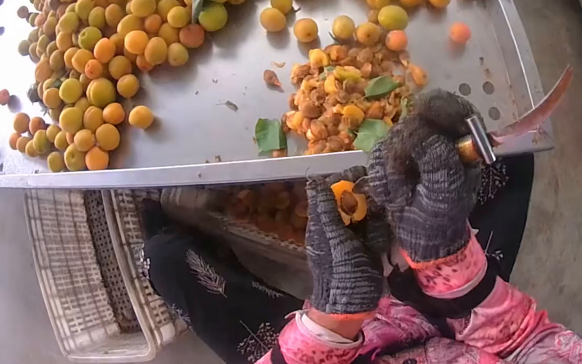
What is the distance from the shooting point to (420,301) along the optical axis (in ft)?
0.971

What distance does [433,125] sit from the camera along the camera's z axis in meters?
0.195

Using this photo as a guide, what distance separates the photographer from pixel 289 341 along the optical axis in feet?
0.932

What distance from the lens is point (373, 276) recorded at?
0.274 m

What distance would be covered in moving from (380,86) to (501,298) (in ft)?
0.944

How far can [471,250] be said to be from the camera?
0.239m

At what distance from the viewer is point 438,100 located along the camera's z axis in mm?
185

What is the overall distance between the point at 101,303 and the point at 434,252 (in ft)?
3.142

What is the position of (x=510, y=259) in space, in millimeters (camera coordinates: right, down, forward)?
(325, 130, 399)

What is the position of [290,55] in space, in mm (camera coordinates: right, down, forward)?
(-2, -196, 479)

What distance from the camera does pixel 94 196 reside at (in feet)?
2.944

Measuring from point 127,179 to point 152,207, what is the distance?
0.578 feet

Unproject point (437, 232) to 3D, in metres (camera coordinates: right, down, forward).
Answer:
(0.107, 0.040, 0.222)

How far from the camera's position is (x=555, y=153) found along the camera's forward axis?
2.276ft

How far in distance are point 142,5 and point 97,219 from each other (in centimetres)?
72.9

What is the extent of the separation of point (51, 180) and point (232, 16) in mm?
420

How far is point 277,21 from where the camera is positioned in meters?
0.434
